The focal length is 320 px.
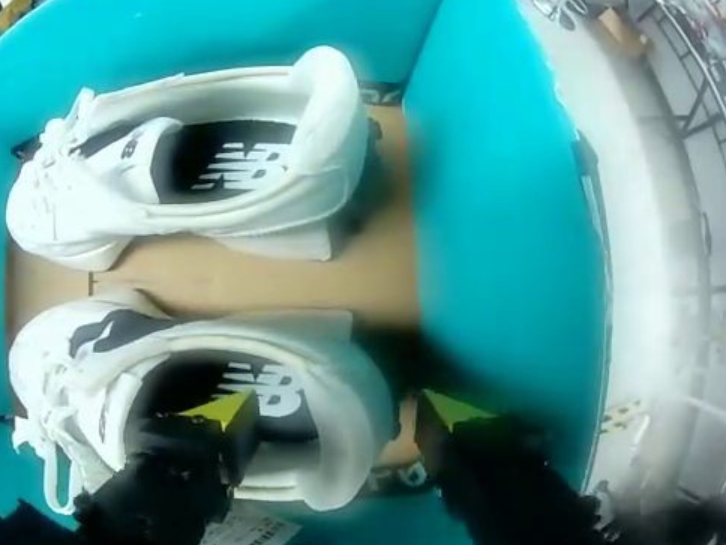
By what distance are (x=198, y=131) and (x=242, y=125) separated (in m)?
0.027

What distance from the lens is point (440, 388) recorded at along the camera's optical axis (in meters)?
0.167

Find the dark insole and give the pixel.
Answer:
[255,388]

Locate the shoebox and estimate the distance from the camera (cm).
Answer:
[503, 170], 10.2 cm

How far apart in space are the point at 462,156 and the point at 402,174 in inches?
3.24

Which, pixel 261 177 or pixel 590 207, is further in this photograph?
pixel 261 177

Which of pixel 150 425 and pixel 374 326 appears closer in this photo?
pixel 150 425

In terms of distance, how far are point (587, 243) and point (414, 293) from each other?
5.69 inches

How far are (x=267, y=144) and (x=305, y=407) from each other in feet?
0.471

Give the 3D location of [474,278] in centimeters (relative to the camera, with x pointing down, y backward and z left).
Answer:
(0.2, -13.1, -4.8)

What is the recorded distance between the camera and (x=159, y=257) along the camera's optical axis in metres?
0.189

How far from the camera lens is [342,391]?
9.4 cm

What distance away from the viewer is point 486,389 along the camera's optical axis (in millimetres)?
118

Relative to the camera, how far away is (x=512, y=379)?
0.100 metres

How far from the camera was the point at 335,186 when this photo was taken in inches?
5.03

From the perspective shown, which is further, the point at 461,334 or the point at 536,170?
the point at 461,334

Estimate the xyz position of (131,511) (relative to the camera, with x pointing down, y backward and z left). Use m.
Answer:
(0.050, -0.038, 0.048)

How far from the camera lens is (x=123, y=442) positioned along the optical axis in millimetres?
75

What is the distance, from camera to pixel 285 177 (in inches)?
4.30
